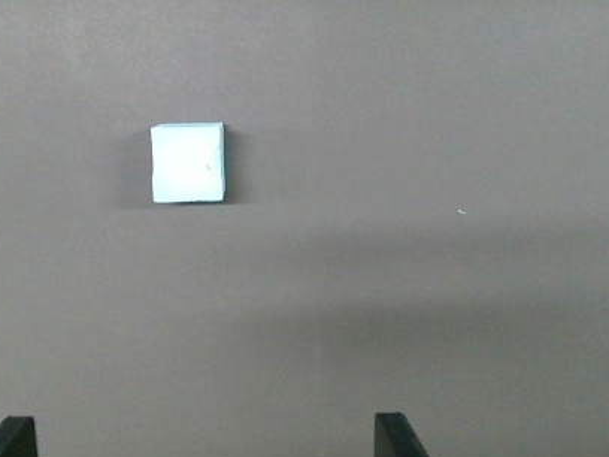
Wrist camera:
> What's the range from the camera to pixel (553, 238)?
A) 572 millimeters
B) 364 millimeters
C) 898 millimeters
A
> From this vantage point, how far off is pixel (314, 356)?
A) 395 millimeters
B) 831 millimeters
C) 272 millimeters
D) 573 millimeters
D
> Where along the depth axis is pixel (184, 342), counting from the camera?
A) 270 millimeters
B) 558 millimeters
B
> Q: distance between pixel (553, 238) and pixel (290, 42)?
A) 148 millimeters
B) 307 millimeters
B
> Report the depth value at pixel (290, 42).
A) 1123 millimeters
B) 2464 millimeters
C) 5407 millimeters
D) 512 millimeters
D
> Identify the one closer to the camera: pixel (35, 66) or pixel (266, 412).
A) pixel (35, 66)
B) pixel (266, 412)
A
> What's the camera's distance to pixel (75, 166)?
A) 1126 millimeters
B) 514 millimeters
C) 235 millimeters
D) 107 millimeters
B
